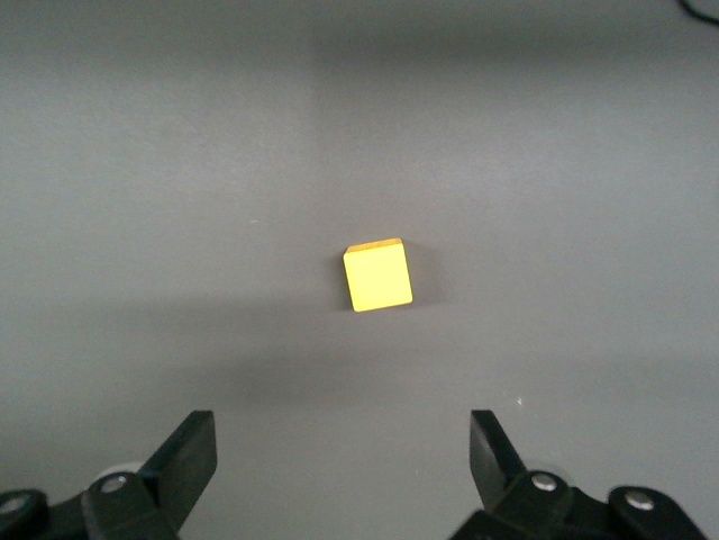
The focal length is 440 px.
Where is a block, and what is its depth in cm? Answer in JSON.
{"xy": [375, 264], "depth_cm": 34.8}
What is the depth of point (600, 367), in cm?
40.9
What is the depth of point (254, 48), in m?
0.376
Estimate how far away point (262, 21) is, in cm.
37.3
